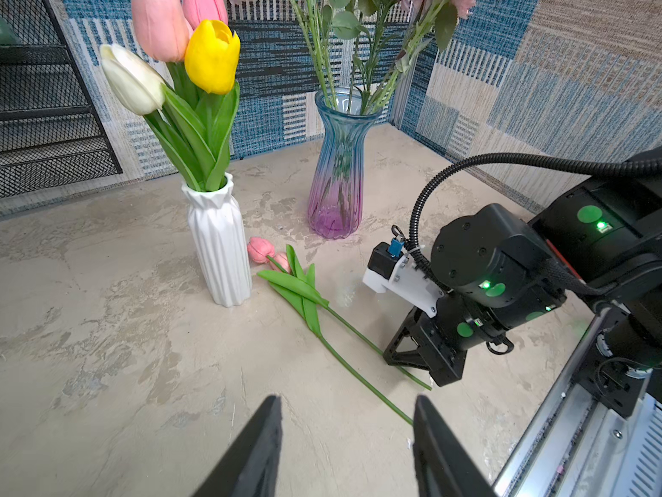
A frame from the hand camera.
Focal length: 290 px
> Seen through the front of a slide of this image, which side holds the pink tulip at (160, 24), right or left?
Left.
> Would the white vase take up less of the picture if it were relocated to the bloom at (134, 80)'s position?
No.
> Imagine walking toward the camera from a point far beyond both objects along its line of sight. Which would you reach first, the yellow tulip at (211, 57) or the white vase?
The white vase.
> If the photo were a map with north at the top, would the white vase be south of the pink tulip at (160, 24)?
Yes.
